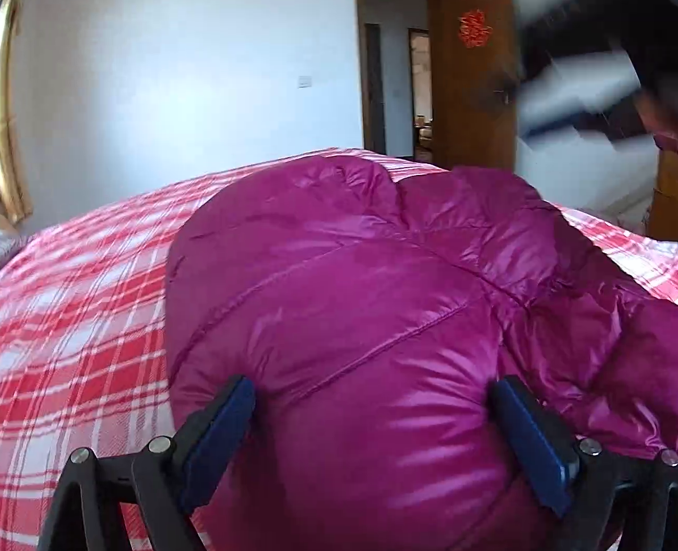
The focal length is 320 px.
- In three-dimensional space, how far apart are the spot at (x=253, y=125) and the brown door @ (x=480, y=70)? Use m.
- around 1.73 meters
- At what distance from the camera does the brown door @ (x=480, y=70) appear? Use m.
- around 1.91 meters
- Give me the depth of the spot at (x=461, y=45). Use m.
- around 1.96 meters
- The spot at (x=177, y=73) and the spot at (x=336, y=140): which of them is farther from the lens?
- the spot at (x=336, y=140)
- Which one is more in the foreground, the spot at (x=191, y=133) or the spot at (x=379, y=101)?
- the spot at (x=191, y=133)
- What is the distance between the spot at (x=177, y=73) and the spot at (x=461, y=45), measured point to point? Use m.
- around 2.14 meters
